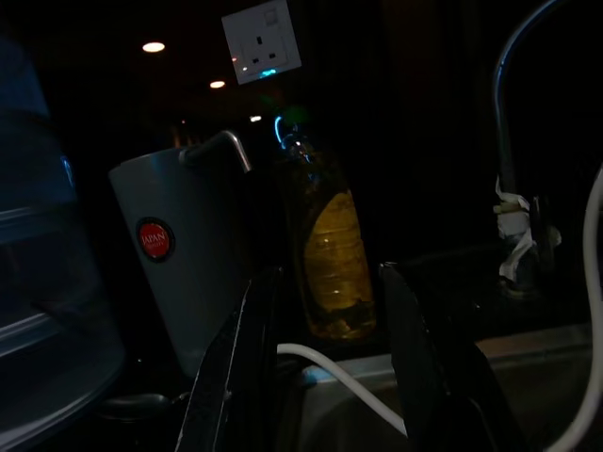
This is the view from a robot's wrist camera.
Q1. Work out whether the surface at (412, 429) or the surface at (427, 32) is the more distant one.
A1. the surface at (427, 32)

Q2. Checking: how far is the yellow oil bottle at pixel (330, 255) from my camera right now, in mm?
A2. approximately 431 millimeters

Q3. Would the surface at (500, 347) be more than 300 millimeters from the camera in this shot? True or false?
A3. true

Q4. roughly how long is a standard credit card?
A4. A standard credit card is about 85.6 mm long.

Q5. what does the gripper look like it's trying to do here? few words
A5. Probably grasping a bottle

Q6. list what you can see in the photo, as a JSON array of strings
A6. ["gripper fingers", "bottle of yellow liquid", "grey container with a red round label", "wall socket", "curved metal pipe", "white cable or hose", "clear container", "white wrapping on the pipe"]

Q7. In the actual world, the yellow oil bottle at pixel (330, 255) is how far from the surface at (496, 69), in mm?
A7. approximately 253 millimeters

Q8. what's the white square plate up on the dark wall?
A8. It's a wall power socket with a switch.

